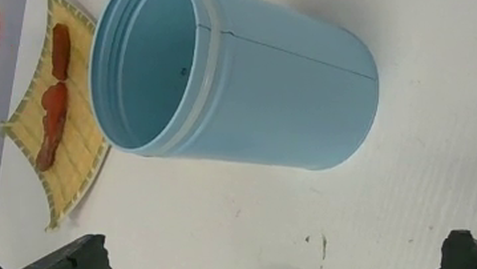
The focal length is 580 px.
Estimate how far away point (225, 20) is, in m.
0.284
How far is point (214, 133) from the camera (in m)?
0.309
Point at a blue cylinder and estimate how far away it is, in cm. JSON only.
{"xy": [231, 80], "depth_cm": 29.1}
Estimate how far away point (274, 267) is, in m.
0.445
